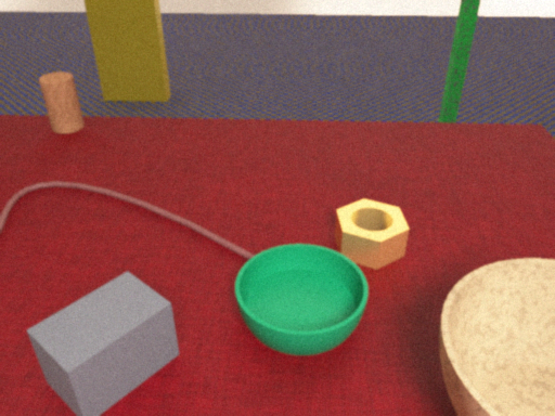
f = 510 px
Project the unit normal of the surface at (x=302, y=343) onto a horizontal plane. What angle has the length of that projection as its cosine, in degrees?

about 10°

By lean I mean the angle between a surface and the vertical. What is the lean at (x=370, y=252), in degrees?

about 0°

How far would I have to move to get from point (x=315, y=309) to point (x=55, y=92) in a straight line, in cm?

about 30.2cm

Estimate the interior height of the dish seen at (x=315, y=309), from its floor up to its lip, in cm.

about 1.4cm

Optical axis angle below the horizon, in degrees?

about 34°

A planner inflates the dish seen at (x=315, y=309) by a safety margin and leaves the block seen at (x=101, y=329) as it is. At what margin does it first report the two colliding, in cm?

about 3.2cm

